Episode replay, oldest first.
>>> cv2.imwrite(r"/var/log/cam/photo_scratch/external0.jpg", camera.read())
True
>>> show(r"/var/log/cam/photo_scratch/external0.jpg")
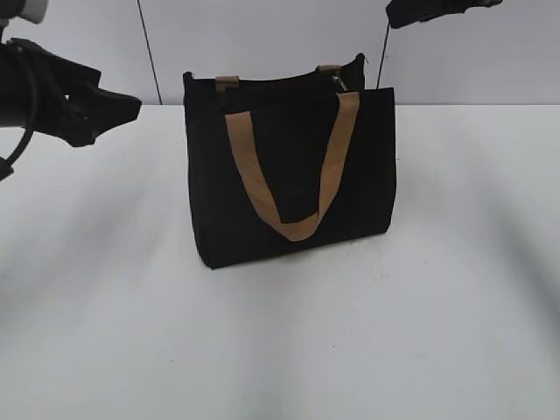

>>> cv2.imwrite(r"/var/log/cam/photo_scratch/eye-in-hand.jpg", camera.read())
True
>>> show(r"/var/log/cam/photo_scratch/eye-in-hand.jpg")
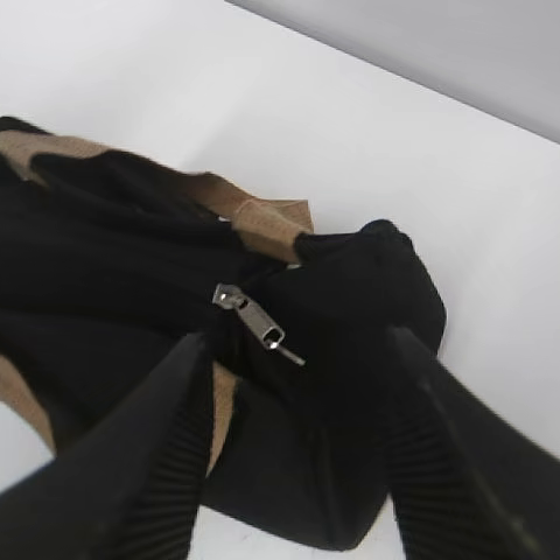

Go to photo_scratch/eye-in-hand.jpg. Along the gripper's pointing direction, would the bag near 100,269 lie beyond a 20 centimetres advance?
no

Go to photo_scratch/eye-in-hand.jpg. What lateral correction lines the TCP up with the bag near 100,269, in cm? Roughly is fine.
left by 8

